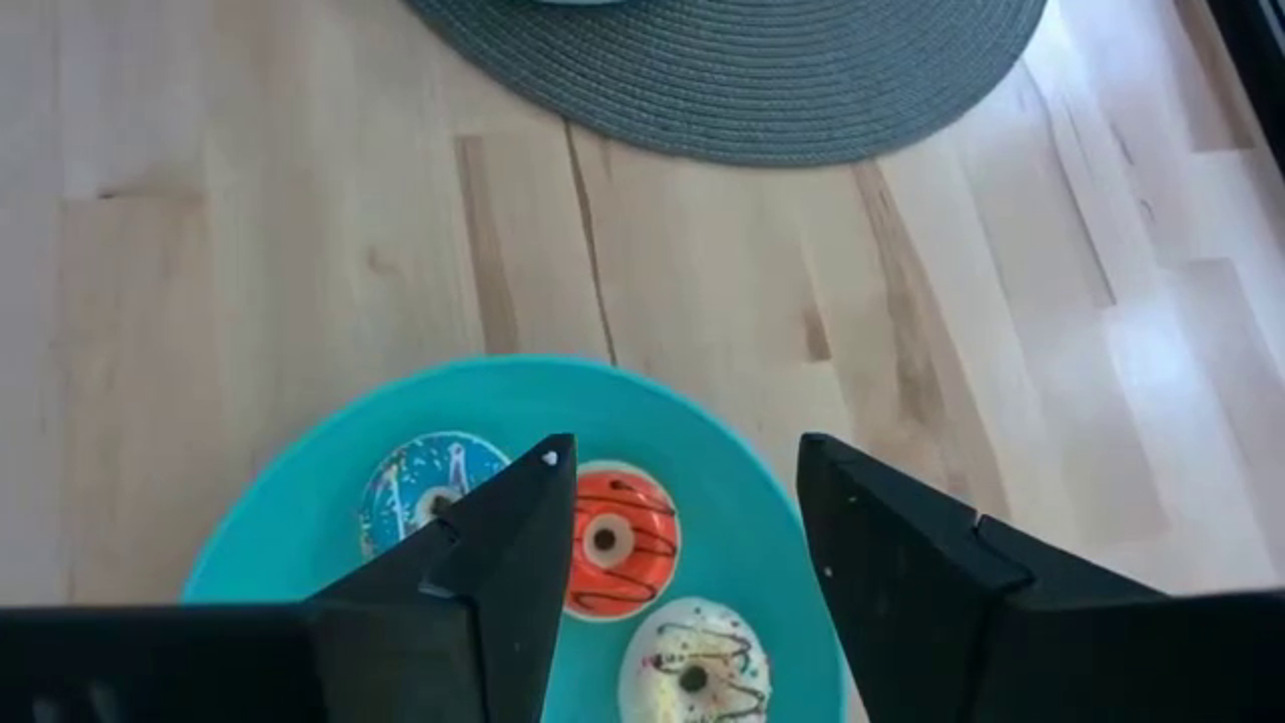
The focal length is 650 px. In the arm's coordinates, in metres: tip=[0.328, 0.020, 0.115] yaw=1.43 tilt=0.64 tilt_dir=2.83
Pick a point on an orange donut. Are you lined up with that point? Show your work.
Orange donut: pixel (627, 515)
Spot straight below the gripper: (631, 503)
Offset right in the image ≈ -0.001 m
Offset up in the image ≈ -0.004 m
Image right, in the arm's axes = (cos(yaw), sin(yaw)) = (cos(1.43), sin(1.43)) = (0.140, 0.990)
Image up, in the arm's axes = (-sin(yaw), cos(yaw)) = (-0.990, 0.140)
Move = offset right × image right + offset up × image up = -0.001 × (0.140, 0.990) + (-0.004) × (-0.990, 0.140) = (0.004, -0.002) m
Goal = tip + move = (0.328, 0.020) + (0.004, -0.002) = (0.332, 0.018) m
Distance to move = √(0.004² + (-0.002)²) = 0.004 m
Lined up (within 0.02 m)? 0.004 < 0.02, so yes
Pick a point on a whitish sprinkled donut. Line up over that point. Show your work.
Whitish sprinkled donut: pixel (693, 671)
Spot straight below the gripper: (631, 503)
Offset right in the image ≈ 0.020 m
Offset up in the image ≈ -0.051 m
Image right, in the arm's axes = (cos(yaw), sin(yaw)) = (cos(1.43), sin(1.43)) = (0.140, 0.990)
Image up, in the arm's axes = (-sin(yaw), cos(yaw)) = (-0.990, 0.140)
Move = offset right × image right + offset up × image up = 0.020 × (0.140, 0.990) + (-0.051) × (-0.990, 0.140) = (0.053, 0.013) m
Goal = tip + move = (0.328, 0.020) + (0.053, 0.013) = (0.381, 0.033) m
Distance to move = √(0.053² + 0.013²) = 0.055 m
Already lined up (within 0.02 m)? 0.055 ≥ 0.02, so no
